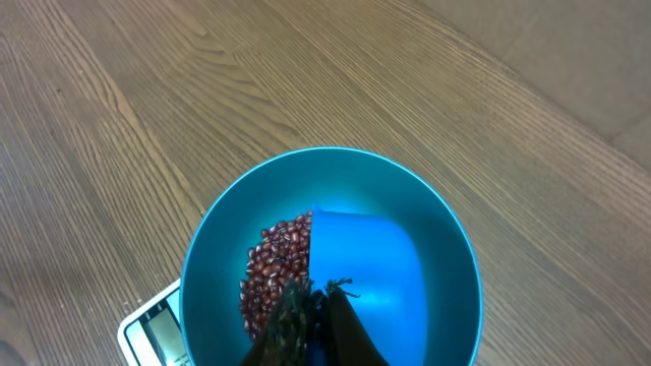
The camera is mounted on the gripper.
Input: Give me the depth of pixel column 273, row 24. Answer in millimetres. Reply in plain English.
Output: The camera sees pixel column 273, row 24 at a depth of 417 millimetres.
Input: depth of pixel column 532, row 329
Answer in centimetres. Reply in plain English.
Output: Seen from the camera, pixel column 532, row 329 lies at a depth of 27.0 centimetres.
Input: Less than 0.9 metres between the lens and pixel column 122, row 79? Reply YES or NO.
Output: YES
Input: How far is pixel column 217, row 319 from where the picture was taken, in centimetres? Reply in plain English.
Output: From the lens, pixel column 217, row 319 is about 19.9 centimetres away.
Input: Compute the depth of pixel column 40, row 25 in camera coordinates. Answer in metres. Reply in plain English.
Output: Along the camera's viewing axis, pixel column 40, row 25 is 0.406 metres out.
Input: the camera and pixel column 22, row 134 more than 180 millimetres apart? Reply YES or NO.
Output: YES
